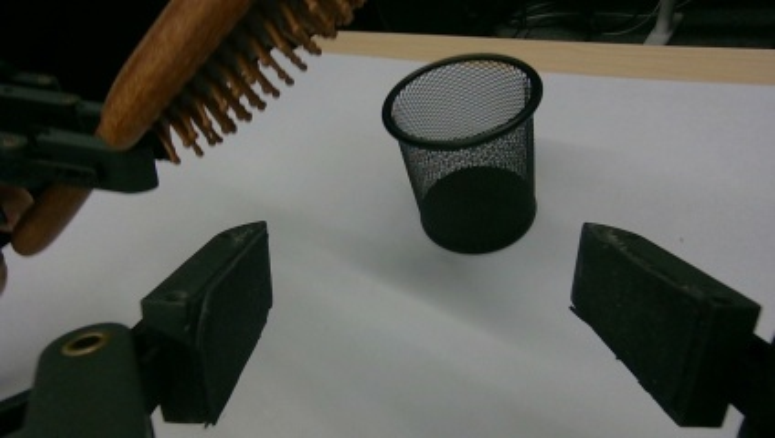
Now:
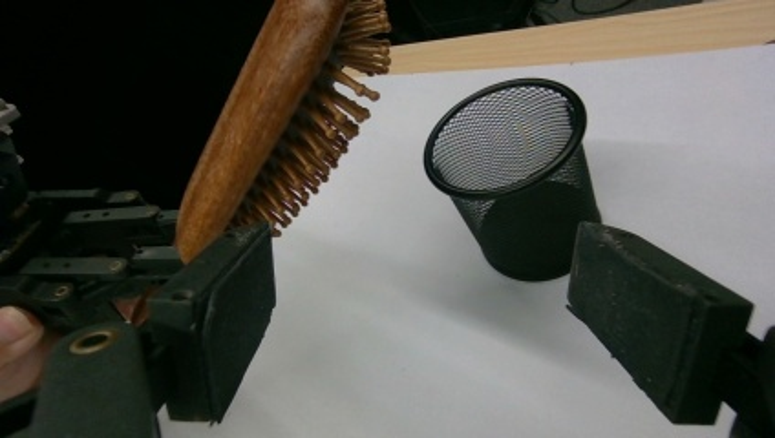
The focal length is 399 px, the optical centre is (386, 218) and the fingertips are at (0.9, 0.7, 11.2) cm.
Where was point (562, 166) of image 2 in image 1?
[514, 130]
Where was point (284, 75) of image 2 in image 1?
out of view
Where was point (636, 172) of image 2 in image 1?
[572, 170]
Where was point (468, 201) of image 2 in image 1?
[418, 149]
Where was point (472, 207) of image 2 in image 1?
[422, 156]
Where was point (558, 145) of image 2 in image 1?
[511, 114]
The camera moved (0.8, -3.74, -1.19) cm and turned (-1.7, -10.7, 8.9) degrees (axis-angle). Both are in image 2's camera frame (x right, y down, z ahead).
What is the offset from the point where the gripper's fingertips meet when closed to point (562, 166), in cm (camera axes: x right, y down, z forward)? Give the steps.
Same point in image 1: (514, 130)
Lens distortion: small
Without the rotation = (514, 130) rotated by (1.7, 10.7, -8.9) degrees = (586, 83)
Disparity in y = 83 − 166 = -83 px
Pixels from centre = 83 − 218 = -135 px
Depth = (focal length × move down − pixels from centre × move ahead) ÷ disparity = (399 × (-3.74) − (-135) × (-1.19)) ÷ (-83) = (-1492.26 − 160.65) ÷ (-83) = -1652.91 ÷ (-83) = 19.9 cm
Right of the camera = (x − centre x) × depth ÷ focal length = (562 − 386) × 19.9 ÷ 399 = 8.8 cm
Down from the camera = (y − centre y) × depth ÷ focal length = (166 − 218) × 19.9 ÷ 399 = -2.6 cm
From the fingertips = (right, down, depth) − fingertips = (8.8, -2.6, 19.9) − (0.9, 0.7, 11.2) = (7.9, -3.3, 8.7) cm
Is that point where the fingertips would close? no
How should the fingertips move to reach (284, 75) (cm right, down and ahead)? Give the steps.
Same point in image 1: out of view, so can't triangulate
Estimated depth ≈ 14.2 cm
Right of the camera = (x − centre x) × depth ÷ focal length = (284 − 386) × 14.2 ÷ 399 = -3.6 cm
Down from the camera = (y − centre y) × depth ÷ focal length = (75 − 218) × 14.2 ÷ 399 = -5.1 cm
From the fingertips = (right, down, depth) − fingertips = (-3.6, -5.1, 14.2) − (0.9, 0.7, 11.2) = (-4.5, -5.8, 3.0) cm
Is that point where the fingertips would close? no
